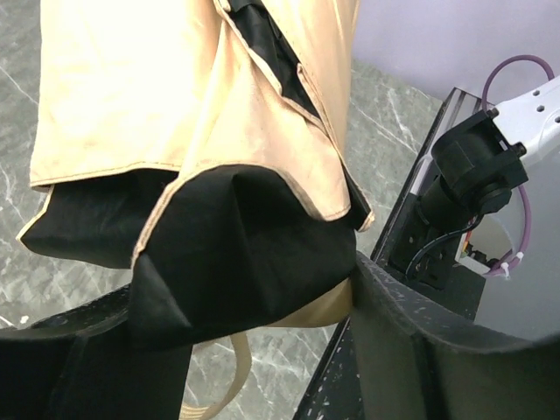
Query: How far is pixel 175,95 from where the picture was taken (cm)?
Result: 9.1 cm
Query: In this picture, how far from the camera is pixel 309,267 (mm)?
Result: 100 mm
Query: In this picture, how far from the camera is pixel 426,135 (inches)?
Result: 22.5 in
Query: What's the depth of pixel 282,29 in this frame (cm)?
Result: 10.1 cm
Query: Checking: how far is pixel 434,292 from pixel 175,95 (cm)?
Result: 40.3 cm
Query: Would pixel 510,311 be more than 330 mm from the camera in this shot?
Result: yes
